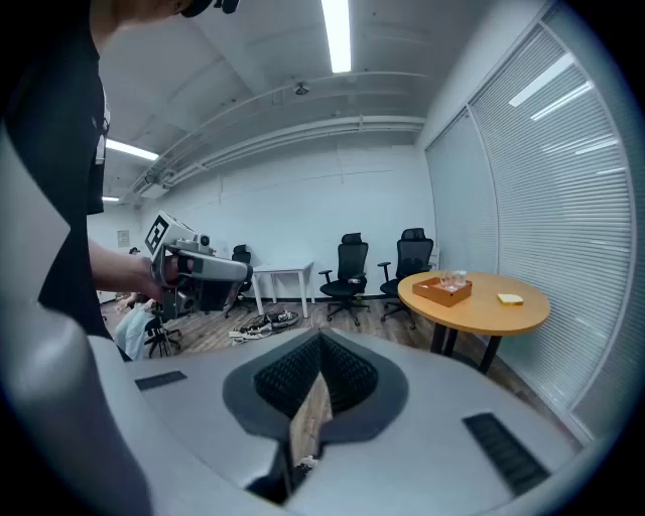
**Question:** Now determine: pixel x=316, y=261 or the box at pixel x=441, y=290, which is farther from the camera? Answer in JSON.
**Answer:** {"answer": "pixel x=316, y=261"}

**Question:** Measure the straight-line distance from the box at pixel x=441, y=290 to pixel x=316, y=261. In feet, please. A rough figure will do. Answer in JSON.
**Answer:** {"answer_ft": 7}

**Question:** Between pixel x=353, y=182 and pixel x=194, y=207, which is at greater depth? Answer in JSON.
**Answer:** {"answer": "pixel x=194, y=207"}

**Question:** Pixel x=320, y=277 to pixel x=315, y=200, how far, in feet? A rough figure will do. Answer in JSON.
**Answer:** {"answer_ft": 4}

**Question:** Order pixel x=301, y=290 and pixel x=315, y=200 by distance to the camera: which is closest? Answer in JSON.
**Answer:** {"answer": "pixel x=301, y=290"}

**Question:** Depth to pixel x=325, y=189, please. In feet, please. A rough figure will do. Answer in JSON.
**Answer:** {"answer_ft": 8}

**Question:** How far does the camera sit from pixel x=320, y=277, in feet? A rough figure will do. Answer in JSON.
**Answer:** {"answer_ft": 8}

